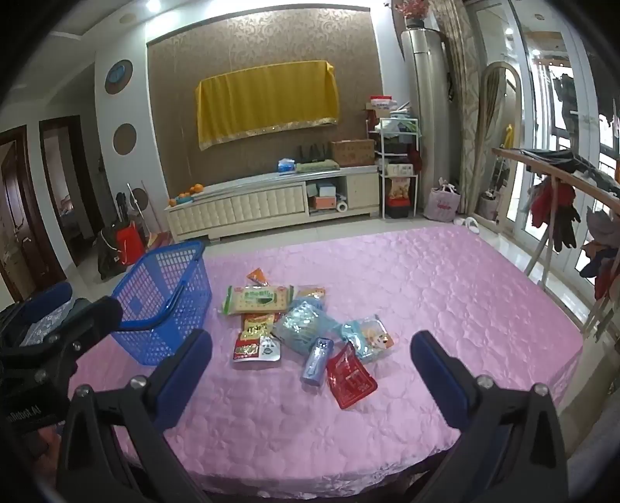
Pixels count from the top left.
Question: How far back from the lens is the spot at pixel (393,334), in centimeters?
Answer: around 36.9 cm

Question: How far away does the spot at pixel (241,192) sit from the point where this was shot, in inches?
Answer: around 63.8 in

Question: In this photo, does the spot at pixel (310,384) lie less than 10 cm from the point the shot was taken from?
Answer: no

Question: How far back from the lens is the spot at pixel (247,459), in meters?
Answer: around 0.214 m

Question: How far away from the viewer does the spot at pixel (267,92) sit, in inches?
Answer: around 58.3 in

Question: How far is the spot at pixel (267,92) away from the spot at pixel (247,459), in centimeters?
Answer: around 204.4 cm

